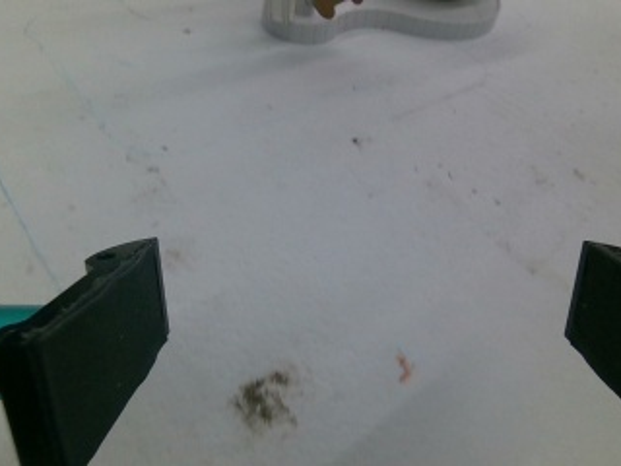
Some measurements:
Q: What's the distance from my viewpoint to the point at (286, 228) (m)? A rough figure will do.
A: Roughly 0.20 metres.
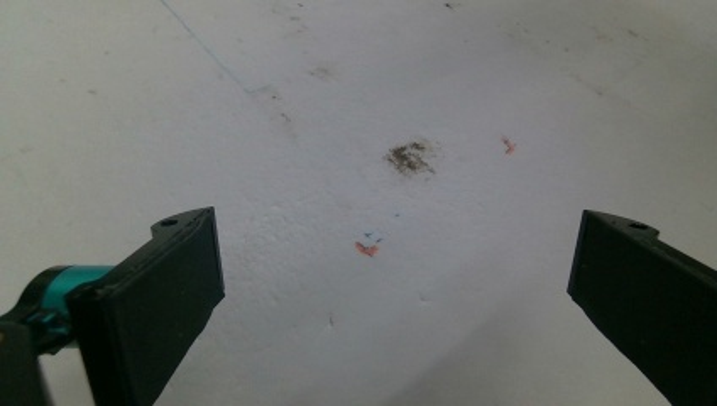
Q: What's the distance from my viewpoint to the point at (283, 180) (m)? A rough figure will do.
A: Roughly 0.16 metres.
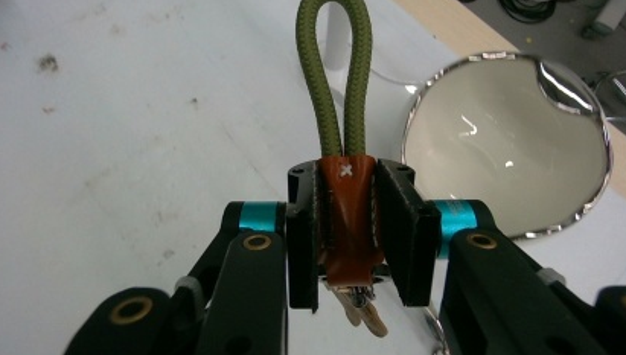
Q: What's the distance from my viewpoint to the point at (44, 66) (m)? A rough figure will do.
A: Roughly 0.33 metres.
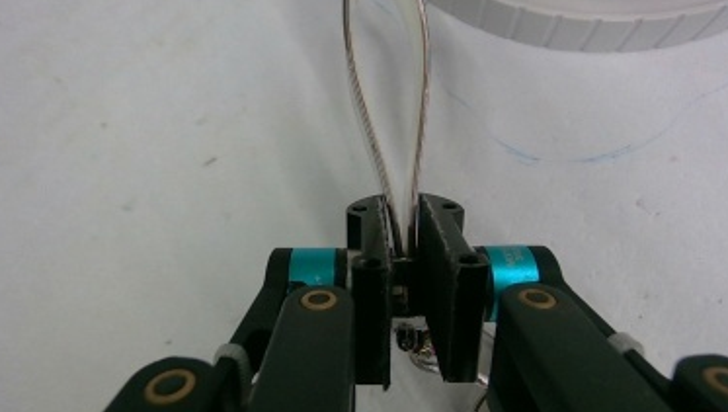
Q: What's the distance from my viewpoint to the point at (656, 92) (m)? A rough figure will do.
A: Roughly 0.12 metres.
